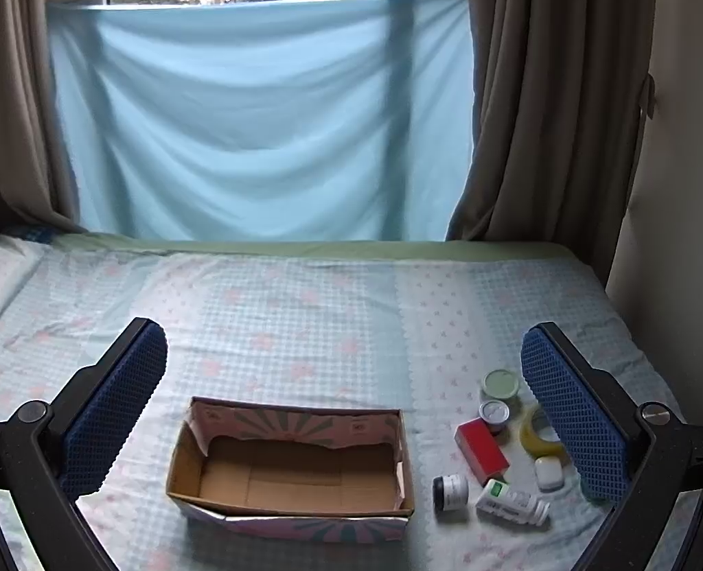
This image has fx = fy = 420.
From the camera, how far is the point at (x=630, y=90), in centimeters? Return JSON.
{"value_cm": 79.4}
How far does the point at (x=495, y=418) lie from the point of view of this shot, in centimeters? Return JSON.
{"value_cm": 65.1}
Tell me if the point at (x=395, y=72) is nearer to the camera than 40 centimetres. Return JSON.
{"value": false}
which is nearer, the point at (x=452, y=54) or the point at (x=603, y=473)
Return JSON.
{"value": "point at (x=603, y=473)"}
